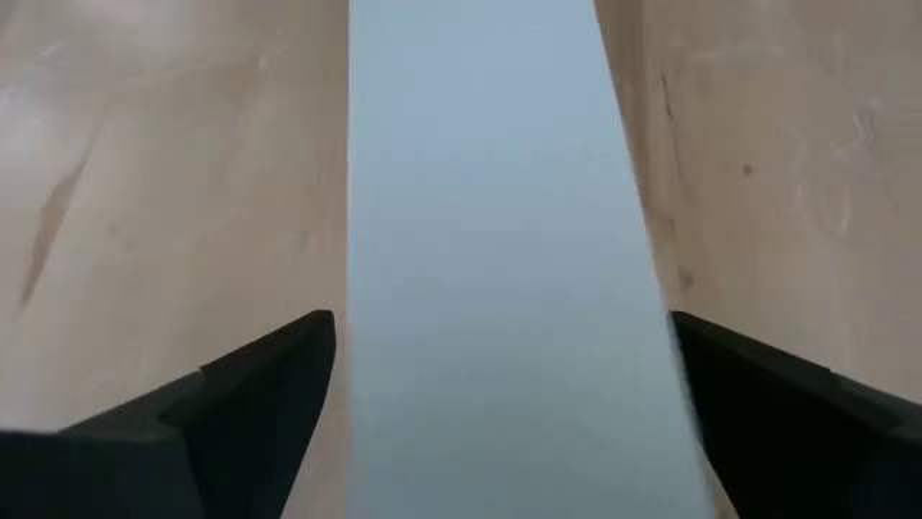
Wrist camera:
My fingers reach the white strip once I move 0.0in to the right, 0.2in down and 1.0in back.
